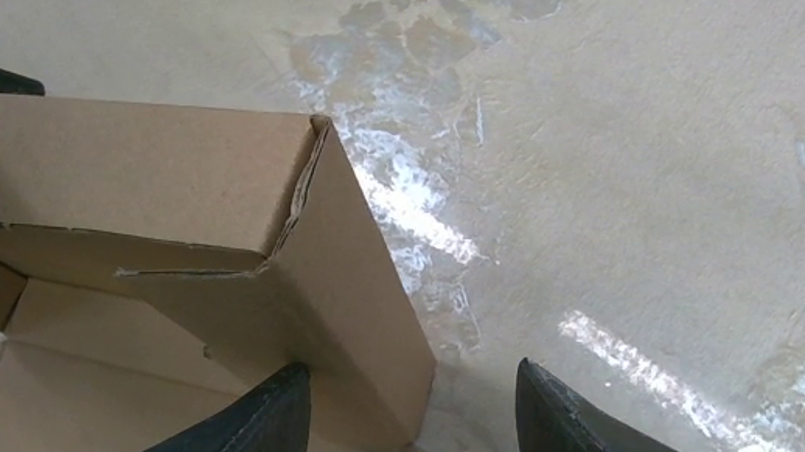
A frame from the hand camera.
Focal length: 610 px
Query: Should the hand be moved left or right to match up with the box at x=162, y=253?
Result: Left
